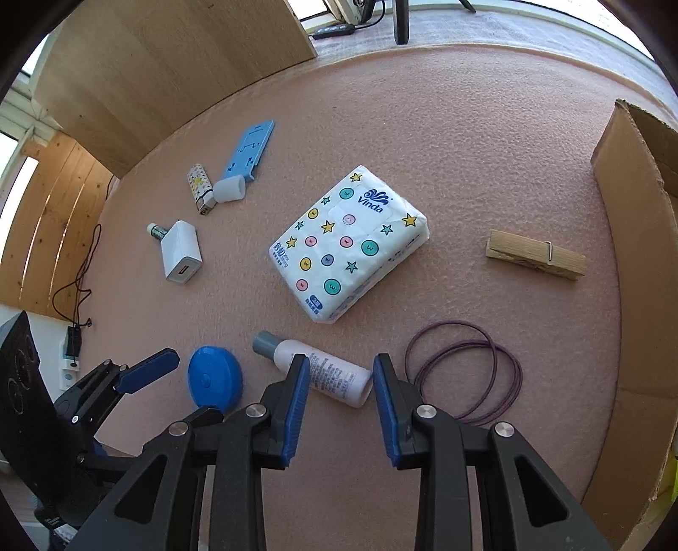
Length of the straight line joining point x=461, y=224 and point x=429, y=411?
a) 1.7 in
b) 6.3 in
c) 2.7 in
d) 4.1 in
d
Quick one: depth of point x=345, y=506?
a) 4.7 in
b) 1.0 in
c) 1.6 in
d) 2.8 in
a
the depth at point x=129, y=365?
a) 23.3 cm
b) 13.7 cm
a
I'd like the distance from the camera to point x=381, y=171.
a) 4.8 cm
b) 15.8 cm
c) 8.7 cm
b
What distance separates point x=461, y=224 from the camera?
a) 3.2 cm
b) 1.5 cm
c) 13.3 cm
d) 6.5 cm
c
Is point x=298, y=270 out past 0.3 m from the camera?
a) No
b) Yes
a
